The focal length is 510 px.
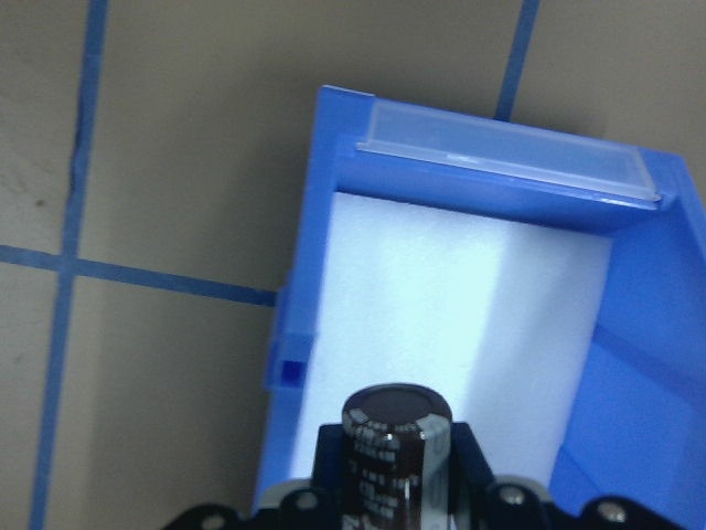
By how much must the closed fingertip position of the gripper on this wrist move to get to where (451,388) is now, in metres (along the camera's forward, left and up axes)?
(0.150, -0.045, -0.017)

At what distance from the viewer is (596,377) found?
30.4 centimetres

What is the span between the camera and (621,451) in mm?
278

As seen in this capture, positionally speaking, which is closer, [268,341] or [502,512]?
[502,512]

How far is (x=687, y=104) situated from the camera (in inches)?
12.31

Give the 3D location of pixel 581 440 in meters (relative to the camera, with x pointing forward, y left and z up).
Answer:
(0.310, -0.135, -0.109)

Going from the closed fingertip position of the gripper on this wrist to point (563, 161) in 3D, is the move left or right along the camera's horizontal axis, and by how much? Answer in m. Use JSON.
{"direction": "right", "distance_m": 0.086}

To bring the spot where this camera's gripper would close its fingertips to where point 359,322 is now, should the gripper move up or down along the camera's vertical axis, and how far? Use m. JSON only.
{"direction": "up", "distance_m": 0.024}

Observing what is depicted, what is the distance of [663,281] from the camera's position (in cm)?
26.1

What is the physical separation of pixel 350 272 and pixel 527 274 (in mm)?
105

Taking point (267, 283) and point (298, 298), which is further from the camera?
point (267, 283)

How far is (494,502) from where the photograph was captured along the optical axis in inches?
4.24

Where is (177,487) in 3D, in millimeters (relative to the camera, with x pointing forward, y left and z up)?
(333, 120, -148)

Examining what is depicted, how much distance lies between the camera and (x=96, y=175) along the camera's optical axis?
286 mm

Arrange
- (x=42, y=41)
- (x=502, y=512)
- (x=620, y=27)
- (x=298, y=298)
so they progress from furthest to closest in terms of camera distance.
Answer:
(x=620, y=27), (x=42, y=41), (x=298, y=298), (x=502, y=512)

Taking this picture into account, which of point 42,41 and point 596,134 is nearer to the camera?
point 42,41

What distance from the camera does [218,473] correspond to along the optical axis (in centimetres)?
33.4

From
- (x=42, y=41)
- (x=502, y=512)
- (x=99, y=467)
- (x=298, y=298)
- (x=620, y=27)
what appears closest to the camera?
(x=502, y=512)

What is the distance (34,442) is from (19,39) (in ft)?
0.776

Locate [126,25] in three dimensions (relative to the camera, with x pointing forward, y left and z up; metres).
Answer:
(0.272, 0.125, 0.126)

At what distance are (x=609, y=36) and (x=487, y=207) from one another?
0.130 meters

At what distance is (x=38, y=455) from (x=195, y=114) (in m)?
0.235

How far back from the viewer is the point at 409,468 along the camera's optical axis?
12.2cm

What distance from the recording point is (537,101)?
0.303 metres

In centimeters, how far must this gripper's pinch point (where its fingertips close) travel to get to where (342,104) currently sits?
14.1

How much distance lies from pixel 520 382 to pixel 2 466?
32.8 cm

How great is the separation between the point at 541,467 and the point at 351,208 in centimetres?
20.7
